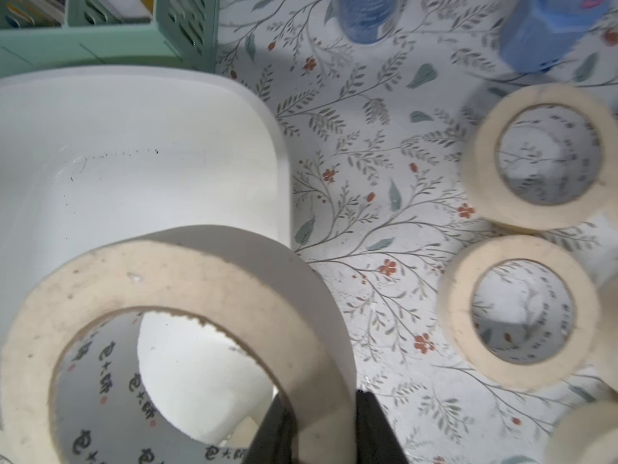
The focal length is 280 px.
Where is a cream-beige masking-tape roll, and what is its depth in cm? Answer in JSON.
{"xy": [517, 293], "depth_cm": 26.8}
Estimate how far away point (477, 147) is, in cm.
24.4
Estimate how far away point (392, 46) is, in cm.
29.3
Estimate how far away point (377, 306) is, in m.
0.28
